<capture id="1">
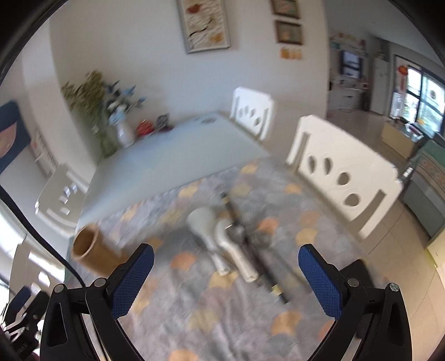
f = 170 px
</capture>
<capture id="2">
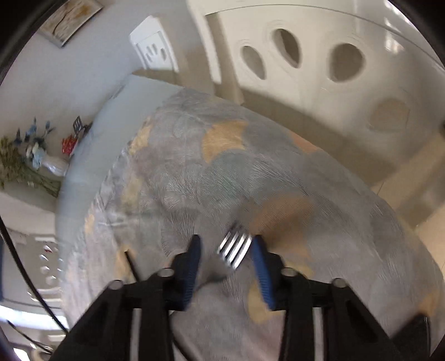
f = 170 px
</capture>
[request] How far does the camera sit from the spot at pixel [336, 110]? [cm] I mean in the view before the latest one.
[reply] 258.5
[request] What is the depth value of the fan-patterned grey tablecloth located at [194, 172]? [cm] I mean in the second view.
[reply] 18.5
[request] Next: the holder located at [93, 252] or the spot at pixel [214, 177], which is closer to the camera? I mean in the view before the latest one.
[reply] holder located at [93, 252]
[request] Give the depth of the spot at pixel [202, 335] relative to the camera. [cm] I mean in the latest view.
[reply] 12.7
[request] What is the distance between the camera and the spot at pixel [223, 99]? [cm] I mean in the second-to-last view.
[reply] 102.3
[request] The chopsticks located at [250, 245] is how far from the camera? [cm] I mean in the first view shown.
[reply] 35.3
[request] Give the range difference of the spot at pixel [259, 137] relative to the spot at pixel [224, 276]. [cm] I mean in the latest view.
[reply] 2.6
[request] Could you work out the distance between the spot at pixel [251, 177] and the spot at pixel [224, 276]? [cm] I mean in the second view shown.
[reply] 9.2
